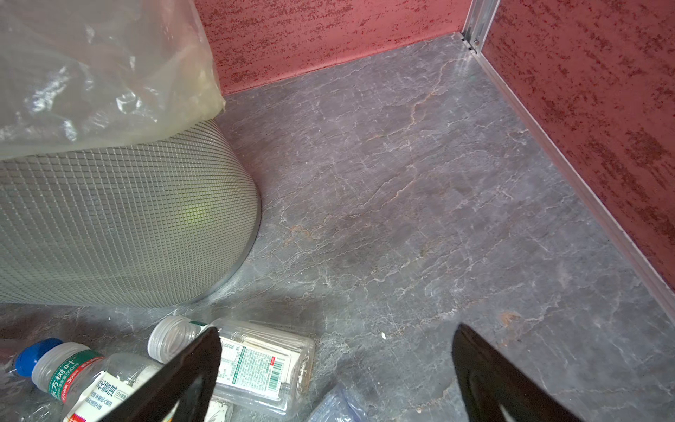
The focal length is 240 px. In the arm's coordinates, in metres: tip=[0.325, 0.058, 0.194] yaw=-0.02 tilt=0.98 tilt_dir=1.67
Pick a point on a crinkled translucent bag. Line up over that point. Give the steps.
Crinkled translucent bag: at (109, 78)
Spot straight below the gripper: (361, 341)
Offset right in the image ≈ -0.088 m
Offset up in the image ≈ 0.094 m
Image right, in the arm's axes = (cos(yaw), sin(yaw)) = (cos(-0.02), sin(-0.02)) = (1.000, -0.020)
Image up, in the arm's axes = (-sin(yaw), cos(yaw)) = (0.020, 1.000)
Move = offset right * image right + offset up * image up = -0.088 * (1.000, -0.020) + 0.094 * (0.020, 1.000) = (-0.086, 0.096) m
Goal = tip + move = (0.325, 0.058) + (-0.086, 0.096) = (0.239, 0.154) m
Distance to move = sqrt((-0.086)^2 + 0.096^2) = 0.129 m
Already lined up (within 0.02 m)? 0.129 >= 0.02, so no
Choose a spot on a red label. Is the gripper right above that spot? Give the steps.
Red label: at (81, 368)
Spot straight below the gripper: (361, 341)
Offset right in the image ≈ -0.278 m
Offset up in the image ≈ -0.020 m
Image right, in the arm's axes = (cos(yaw), sin(yaw)) = (cos(-0.02), sin(-0.02)) = (1.000, -0.020)
Image up, in the arm's axes = (-sin(yaw), cos(yaw)) = (0.020, 1.000)
Move = offset right * image right + offset up * image up = -0.278 * (1.000, -0.020) + (-0.020) * (0.020, 1.000) = (-0.278, -0.014) m
Goal = tip + move = (0.325, 0.058) + (-0.278, -0.014) = (0.047, 0.044) m
Distance to move = sqrt((-0.278)^2 + (-0.014)^2) = 0.278 m
Lined up (within 0.02 m)? 0.278 >= 0.02, so no
